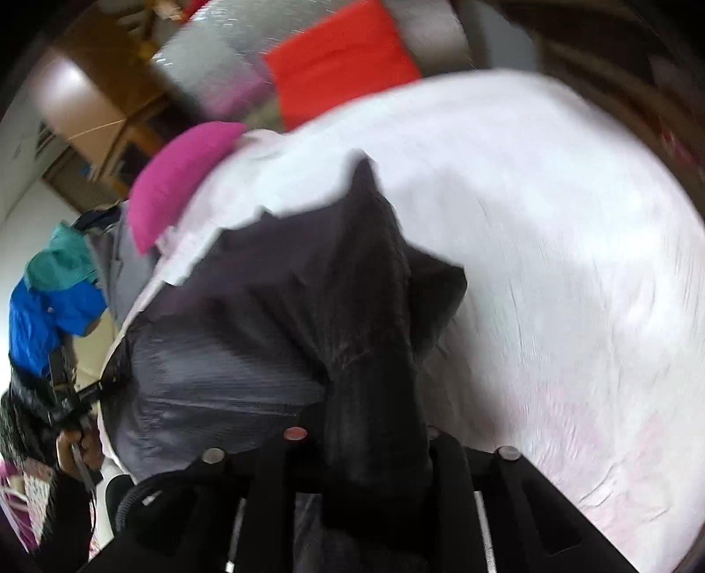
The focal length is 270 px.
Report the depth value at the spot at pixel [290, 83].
About 53.6cm.
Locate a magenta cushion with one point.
[180, 180]
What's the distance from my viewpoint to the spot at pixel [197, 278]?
About 33.2cm.
